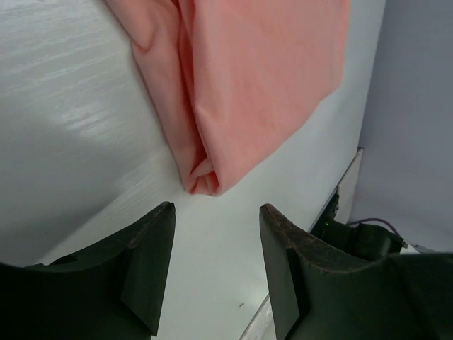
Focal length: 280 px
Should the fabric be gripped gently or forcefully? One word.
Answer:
Gently
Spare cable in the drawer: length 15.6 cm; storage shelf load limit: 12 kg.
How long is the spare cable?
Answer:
The spare cable is 15.6 cm long.
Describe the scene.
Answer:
A folded pink cloth lies on a smooth, pale surface, with its lower corner pointing toward a pair of dark gripper fingers. Past the edge of the surface on the right, a grey area and some dark items with a cable are visible.
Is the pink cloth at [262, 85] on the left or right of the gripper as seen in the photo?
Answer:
Right
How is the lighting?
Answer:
The lighting is rather dim and soft, with a faint sheen on the pale surface.
